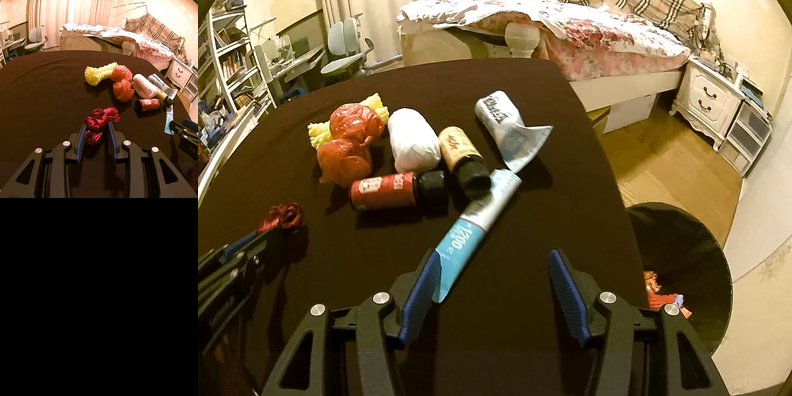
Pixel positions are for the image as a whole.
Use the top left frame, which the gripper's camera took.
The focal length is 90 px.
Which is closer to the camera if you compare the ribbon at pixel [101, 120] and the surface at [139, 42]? The ribbon at pixel [101, 120]
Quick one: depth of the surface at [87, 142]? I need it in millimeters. About 102 millimeters
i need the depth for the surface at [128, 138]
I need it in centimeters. About 12.9 centimeters
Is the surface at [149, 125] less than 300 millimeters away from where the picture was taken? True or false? True
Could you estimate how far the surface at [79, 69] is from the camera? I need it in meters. About 0.248 meters
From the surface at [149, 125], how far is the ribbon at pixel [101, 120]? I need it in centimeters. About 9.7 centimeters
